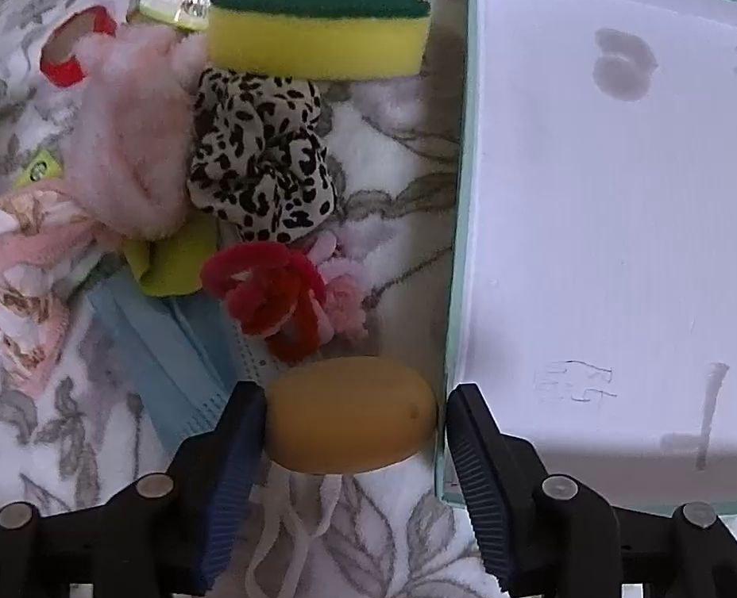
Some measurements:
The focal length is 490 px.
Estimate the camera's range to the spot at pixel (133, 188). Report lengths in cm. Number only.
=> 14.5
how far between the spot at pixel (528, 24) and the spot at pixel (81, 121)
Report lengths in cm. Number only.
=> 19.7
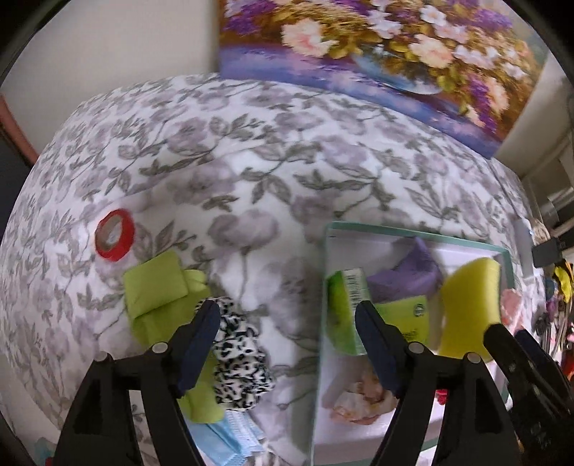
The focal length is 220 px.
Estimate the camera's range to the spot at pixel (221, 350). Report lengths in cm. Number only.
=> 13.6
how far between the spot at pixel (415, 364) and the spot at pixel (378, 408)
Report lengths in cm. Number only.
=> 12.3
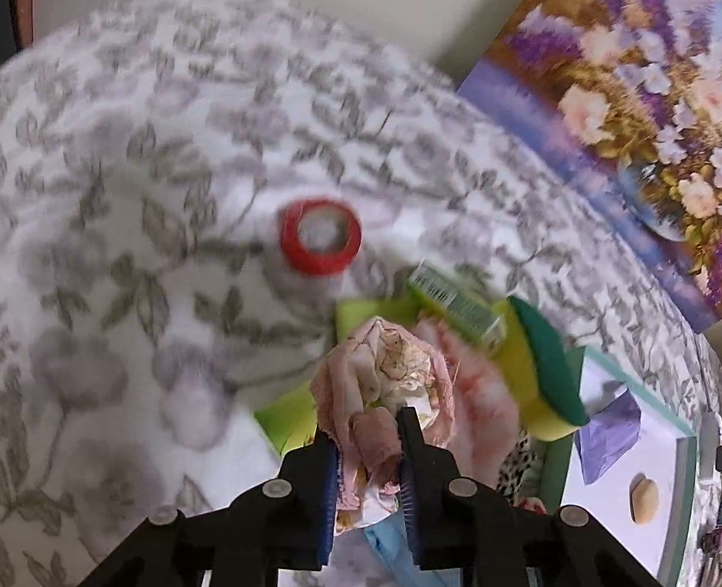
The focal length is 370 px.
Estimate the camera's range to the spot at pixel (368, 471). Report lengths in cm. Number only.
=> 10.6
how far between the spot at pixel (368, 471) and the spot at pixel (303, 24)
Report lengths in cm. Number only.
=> 52.3
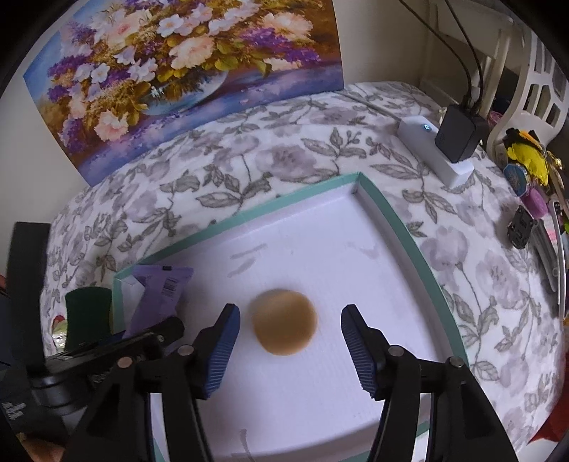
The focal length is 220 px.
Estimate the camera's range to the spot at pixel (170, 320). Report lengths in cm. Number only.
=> 15.5
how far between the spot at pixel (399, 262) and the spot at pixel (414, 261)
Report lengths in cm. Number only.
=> 1.9
